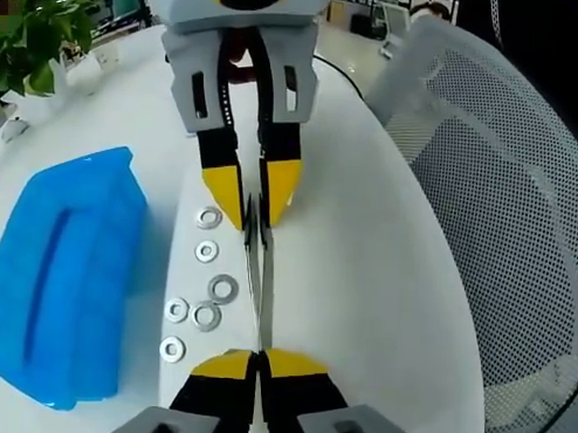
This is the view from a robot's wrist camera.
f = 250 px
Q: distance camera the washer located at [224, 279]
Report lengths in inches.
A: 5.9 in or so.
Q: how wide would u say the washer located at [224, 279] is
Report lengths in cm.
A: About 1.8 cm across.
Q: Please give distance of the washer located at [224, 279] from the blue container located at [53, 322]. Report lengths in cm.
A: Just about 14.1 cm.
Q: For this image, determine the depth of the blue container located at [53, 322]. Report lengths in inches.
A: 5.2 in, roughly.
